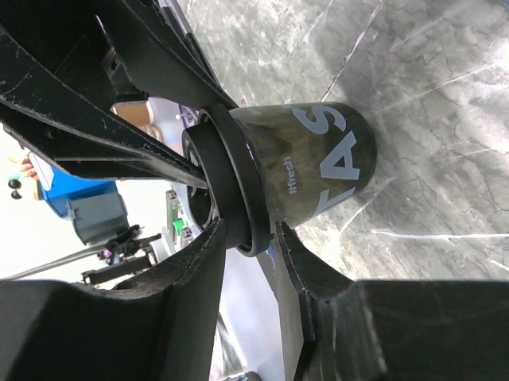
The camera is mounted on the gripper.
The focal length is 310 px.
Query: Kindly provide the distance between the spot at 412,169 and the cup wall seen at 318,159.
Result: Approximately 0.059 meters.
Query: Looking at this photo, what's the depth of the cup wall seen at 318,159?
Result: Looks like 0.162 meters.
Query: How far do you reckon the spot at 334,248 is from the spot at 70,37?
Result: About 0.233 meters, straight-line.
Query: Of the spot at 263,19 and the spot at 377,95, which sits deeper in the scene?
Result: The spot at 263,19 sits farther back.
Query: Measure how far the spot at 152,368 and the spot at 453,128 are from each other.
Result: About 0.159 meters.
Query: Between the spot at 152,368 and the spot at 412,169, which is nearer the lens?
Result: the spot at 152,368
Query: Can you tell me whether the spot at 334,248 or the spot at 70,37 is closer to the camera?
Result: The nearer one is the spot at 70,37.
